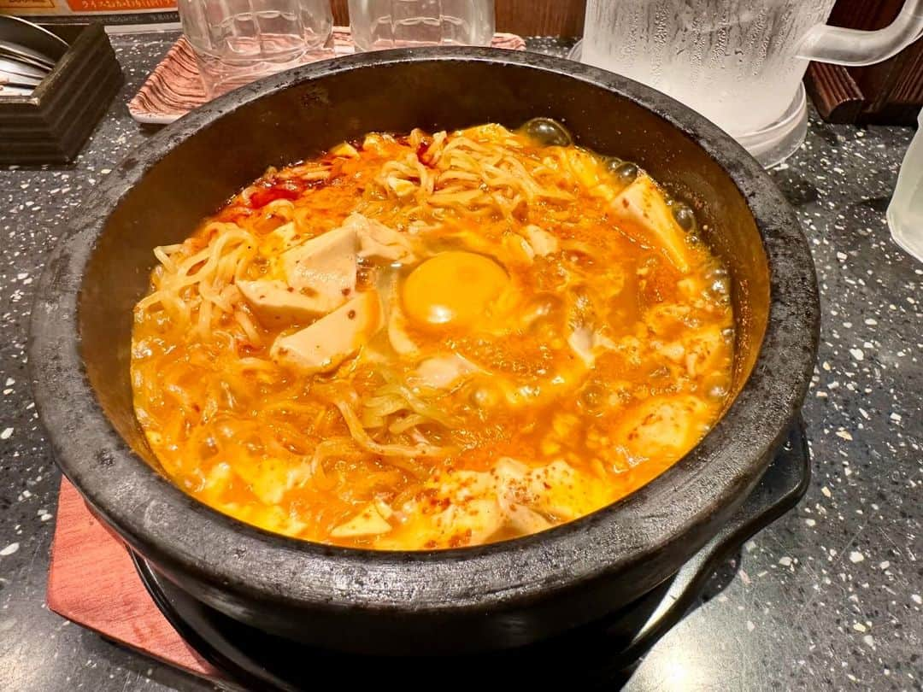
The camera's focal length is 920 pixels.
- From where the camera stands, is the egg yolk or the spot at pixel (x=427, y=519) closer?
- the spot at pixel (x=427, y=519)
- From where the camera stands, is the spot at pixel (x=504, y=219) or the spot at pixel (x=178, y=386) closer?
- the spot at pixel (x=178, y=386)
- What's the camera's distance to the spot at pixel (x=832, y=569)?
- 282 mm
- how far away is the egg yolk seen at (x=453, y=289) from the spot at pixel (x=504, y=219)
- 40 mm
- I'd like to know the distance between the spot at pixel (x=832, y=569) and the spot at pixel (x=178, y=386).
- 205 mm
